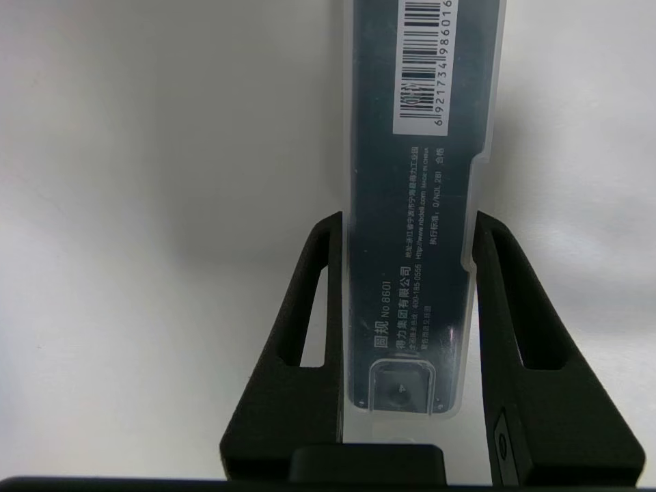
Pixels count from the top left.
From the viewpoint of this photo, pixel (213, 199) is 13.8 cm away.
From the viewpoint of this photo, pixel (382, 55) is 9.3 cm away.
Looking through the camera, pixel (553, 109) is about 11.9 cm away.
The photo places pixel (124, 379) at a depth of 16.2 cm.
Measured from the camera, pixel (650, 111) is 11.6 cm away.
